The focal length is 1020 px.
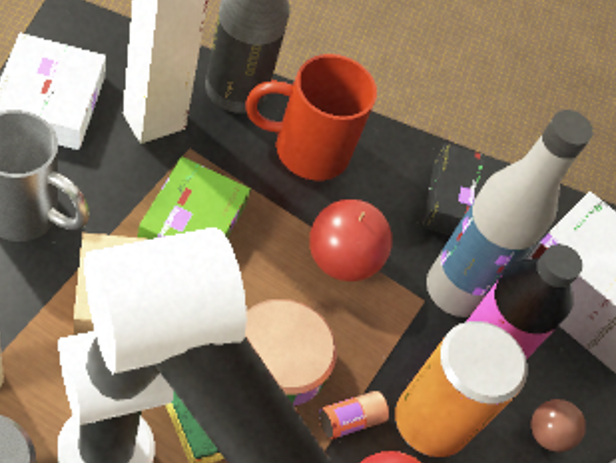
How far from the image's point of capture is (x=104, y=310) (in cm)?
42.9

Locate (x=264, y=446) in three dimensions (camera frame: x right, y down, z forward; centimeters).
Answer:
(-2.0, 9.9, 46.6)

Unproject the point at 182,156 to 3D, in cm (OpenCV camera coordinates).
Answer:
(-11.0, -6.5, 89.8)

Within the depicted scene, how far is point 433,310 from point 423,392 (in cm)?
14.1

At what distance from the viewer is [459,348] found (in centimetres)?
74.4

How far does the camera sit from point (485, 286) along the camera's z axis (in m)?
0.859

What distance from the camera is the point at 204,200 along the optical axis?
0.878 m

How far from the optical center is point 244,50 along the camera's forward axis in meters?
0.903

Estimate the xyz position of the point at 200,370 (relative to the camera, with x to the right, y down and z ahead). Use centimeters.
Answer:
(-4.8, 6.1, 44.6)

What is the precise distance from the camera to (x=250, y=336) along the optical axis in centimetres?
80.8

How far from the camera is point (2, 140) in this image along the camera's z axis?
828mm

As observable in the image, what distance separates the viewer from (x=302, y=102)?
882 mm

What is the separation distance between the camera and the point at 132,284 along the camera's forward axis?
424 millimetres
